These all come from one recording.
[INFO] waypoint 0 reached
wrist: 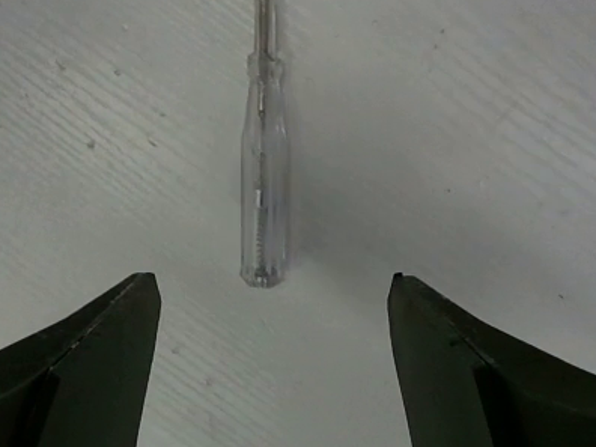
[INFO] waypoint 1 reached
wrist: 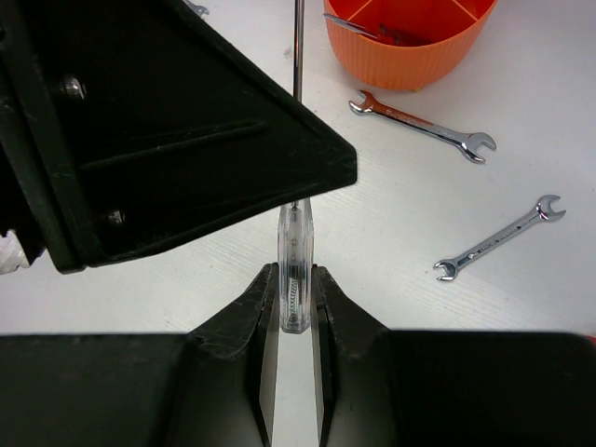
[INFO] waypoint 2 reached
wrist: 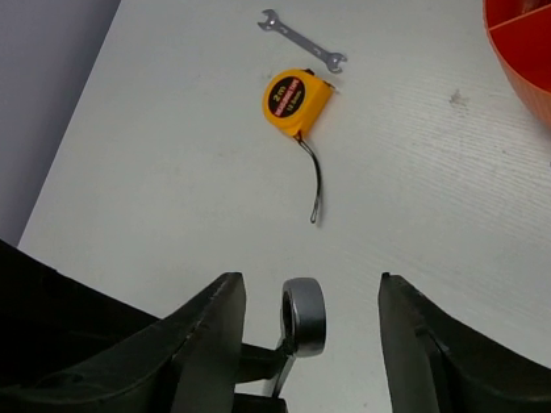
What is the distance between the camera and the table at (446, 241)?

The estimated depth of the table at (446, 241) from the camera is 380 millimetres.

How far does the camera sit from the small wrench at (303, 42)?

The camera sees the small wrench at (303, 42) at a depth of 494 millimetres.

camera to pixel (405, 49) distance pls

Pixel (405, 49) is at a depth of 433 millimetres.

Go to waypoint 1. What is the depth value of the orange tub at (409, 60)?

The camera depth at the orange tub at (409, 60) is 300 millimetres.

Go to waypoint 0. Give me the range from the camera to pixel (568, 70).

Pixel (568, 70) has a depth from the camera of 163 millimetres.

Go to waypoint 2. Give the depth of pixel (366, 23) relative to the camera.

Pixel (366, 23) is at a depth of 461 millimetres.

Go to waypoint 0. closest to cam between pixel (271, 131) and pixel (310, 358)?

Checking pixel (271, 131) against pixel (310, 358), the one with less depth is pixel (271, 131).

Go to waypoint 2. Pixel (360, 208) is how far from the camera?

Pixel (360, 208) appears at a camera distance of 426 millimetres.

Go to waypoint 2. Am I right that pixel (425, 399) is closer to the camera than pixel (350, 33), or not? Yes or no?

Yes

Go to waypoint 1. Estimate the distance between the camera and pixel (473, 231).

The camera sees pixel (473, 231) at a depth of 348 millimetres.

